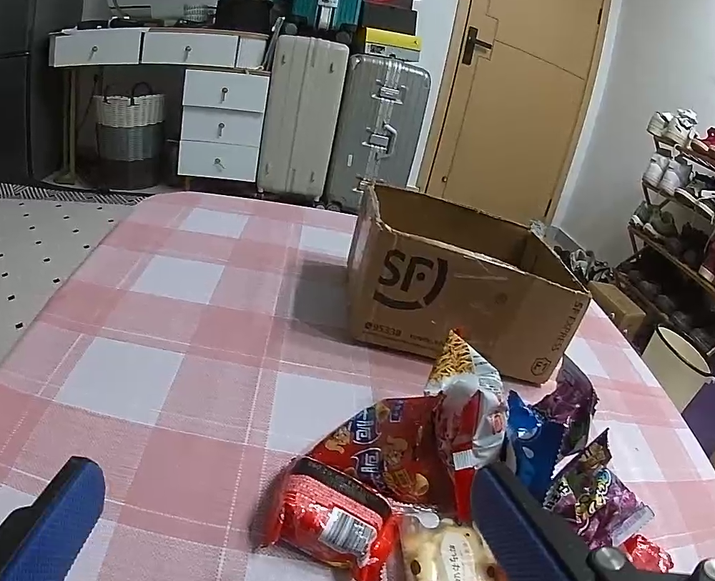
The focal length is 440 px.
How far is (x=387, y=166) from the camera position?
7.455ft

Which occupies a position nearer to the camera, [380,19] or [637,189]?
[380,19]

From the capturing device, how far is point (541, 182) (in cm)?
303.2

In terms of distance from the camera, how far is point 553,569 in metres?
0.067

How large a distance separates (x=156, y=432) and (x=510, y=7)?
310.7 centimetres

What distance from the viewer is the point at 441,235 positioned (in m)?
0.603

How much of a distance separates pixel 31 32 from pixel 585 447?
273.0cm

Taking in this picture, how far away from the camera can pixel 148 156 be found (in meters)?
2.157

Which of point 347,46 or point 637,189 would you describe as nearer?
point 347,46

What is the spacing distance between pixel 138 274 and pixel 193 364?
17.3 centimetres

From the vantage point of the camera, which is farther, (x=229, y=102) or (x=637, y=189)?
(x=637, y=189)

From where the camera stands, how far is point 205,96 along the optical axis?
201.2 centimetres

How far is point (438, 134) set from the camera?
2.778m

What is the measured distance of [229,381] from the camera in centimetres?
36.0

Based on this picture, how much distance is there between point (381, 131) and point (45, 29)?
193.0 cm

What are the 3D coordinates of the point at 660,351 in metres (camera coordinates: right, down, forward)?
(1.118, 0.182, 1.326)

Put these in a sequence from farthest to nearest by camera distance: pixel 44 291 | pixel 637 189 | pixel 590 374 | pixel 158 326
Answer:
pixel 637 189 > pixel 44 291 > pixel 590 374 > pixel 158 326

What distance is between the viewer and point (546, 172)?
117.91 inches

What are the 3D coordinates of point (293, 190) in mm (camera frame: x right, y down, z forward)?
(-330, -539, 2313)

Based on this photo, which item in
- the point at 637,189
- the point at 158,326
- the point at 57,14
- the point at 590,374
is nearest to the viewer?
the point at 158,326

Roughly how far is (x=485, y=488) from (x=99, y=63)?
2492 mm

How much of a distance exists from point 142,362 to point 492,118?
291.6 cm

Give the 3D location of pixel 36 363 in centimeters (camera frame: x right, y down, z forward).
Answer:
(-27.3, 5.7, 30.3)
